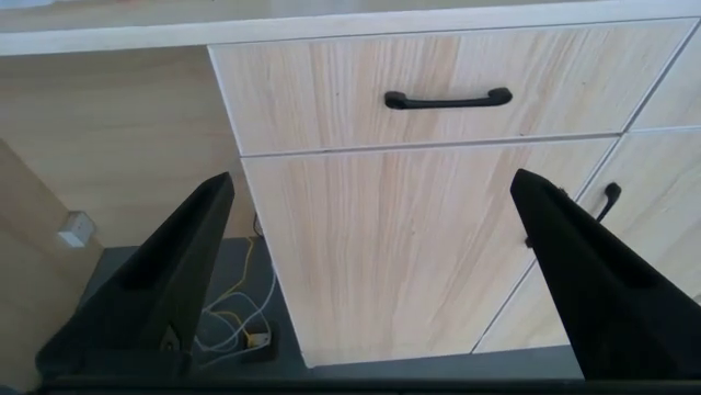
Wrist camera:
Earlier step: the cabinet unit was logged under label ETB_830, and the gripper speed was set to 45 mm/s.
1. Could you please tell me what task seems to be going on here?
The gripper seems to be approaching the cabinets, perhaps to open a drawer or door, though the photo alone doesn't confirm it.
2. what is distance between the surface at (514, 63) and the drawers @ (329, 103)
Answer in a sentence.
The vector from the surface at (514, 63) to the drawers @ (329, 103) has a length of 7.6 inches.
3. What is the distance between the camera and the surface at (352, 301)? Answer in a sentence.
From where the picture was taken, the surface at (352, 301) is about 32.2 inches away.
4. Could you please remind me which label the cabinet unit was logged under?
The cabinet unit was logged under the label ETB_830.
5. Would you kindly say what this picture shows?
The picture shows a gripper's two black fingers in front of light wooden cabinets with black handles, next to an open space with loose cables on the floor.
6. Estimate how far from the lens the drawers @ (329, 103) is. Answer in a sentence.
The z-distance from the camera to the drawers @ (329, 103) is 14.7 inches.
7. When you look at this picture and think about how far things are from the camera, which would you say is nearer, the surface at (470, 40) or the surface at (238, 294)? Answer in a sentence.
When the surface at (470, 40) and the surface at (238, 294) are compared by distance to the camera, the closer is the surface at (470, 40).
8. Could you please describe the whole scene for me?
Light wood-grain cabinets with black handles stand beneath a pale countertop, with an open space to their left. In that space, white and yellow cables lie loosely on a dark grey floor, and a small white box is fixed to the wooden side panel. Two black gripper fingers reach into the view from the lower left and lower right.
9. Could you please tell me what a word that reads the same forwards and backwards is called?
A word that reads the same forwards and backwards is called a palindrome.
